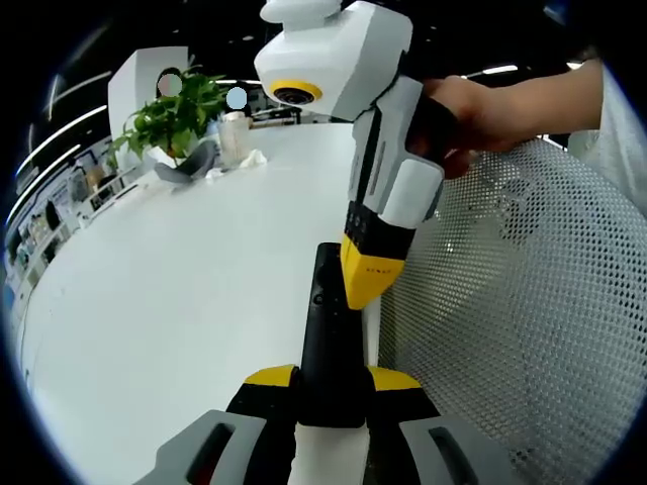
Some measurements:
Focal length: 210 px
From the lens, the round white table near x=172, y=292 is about 16.6 centimetres away.
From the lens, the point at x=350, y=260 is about 11.6 centimetres away.
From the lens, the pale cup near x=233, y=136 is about 41.2 centimetres away.
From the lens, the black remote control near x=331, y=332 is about 12.7 centimetres away.
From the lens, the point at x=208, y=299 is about 16.3 centimetres away.
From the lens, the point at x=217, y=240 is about 22.7 centimetres away.
